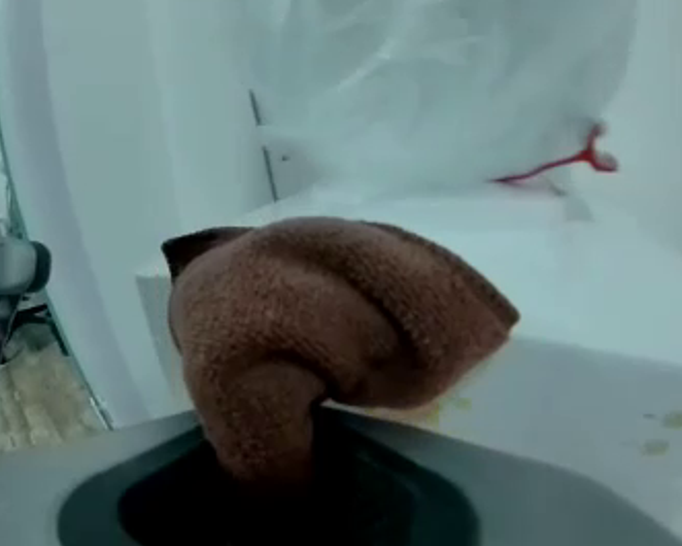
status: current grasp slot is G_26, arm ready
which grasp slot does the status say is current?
the current grasp slot is G_26.
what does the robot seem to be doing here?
it seems to be picking up or moving a piece of fabric.
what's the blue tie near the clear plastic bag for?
the tie is red, not blue; its purpose isn't clear
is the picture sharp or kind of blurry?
kind of blurry and soft
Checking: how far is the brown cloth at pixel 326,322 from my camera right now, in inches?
3.3
